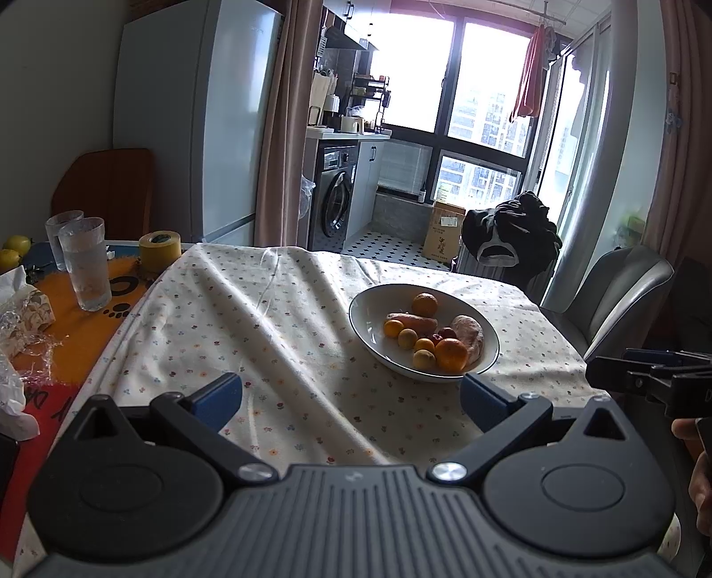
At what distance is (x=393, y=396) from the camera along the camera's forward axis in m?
0.349

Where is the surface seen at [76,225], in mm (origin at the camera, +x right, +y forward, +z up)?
(-391, 340, 102)

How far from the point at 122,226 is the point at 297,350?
87.1 cm

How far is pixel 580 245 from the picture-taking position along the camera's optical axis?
1.162 metres

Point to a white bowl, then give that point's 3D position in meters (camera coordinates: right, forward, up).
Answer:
(372,331), at (0.026, 0.435, -0.046)

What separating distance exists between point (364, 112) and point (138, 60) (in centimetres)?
214.8

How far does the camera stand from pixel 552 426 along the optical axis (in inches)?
3.10

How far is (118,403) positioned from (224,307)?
0.208m

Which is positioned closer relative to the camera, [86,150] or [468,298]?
[468,298]

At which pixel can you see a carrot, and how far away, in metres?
[412, 321], 0.441 metres

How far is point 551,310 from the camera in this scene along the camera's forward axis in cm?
130.8

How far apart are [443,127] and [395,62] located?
2.449 feet

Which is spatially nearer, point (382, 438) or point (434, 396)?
point (382, 438)

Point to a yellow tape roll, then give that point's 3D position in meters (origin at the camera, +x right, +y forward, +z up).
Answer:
(159, 250), at (-0.323, 0.485, 0.078)

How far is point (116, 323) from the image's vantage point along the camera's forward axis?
372 mm

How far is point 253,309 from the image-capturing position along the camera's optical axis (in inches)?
16.98

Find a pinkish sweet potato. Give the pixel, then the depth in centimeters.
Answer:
(470, 334), 42.3 centimeters

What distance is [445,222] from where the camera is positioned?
2460 millimetres

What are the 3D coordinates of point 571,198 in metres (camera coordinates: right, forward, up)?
(1.100, 1.342, 0.494)

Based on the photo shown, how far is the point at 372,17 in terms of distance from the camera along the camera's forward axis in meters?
1.832

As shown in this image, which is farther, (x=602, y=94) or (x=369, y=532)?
(x=602, y=94)

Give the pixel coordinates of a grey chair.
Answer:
(623, 298)
